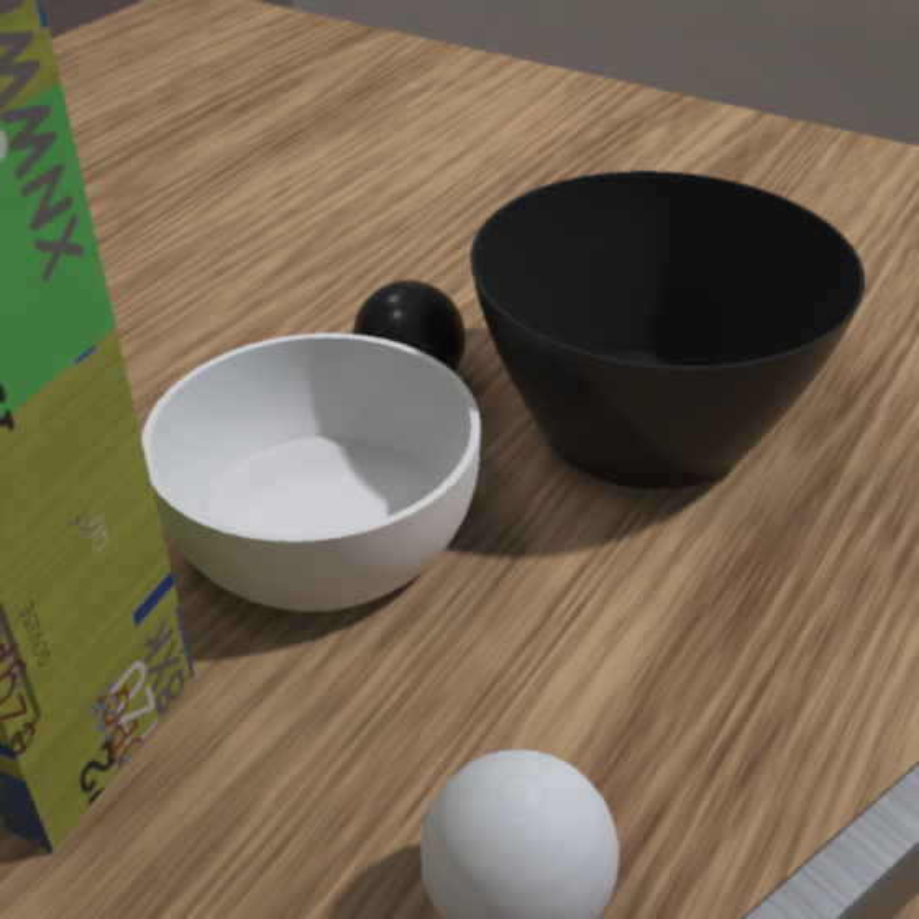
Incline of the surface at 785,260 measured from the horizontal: 72 deg
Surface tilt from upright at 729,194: 10 deg
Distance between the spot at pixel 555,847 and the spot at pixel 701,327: 9 inches
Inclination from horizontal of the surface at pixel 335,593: 71 deg
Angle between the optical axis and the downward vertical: 51 deg
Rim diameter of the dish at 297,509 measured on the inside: 4 inches
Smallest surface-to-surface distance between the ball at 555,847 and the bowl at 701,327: 4 inches
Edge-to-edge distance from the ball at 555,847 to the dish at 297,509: 3 inches
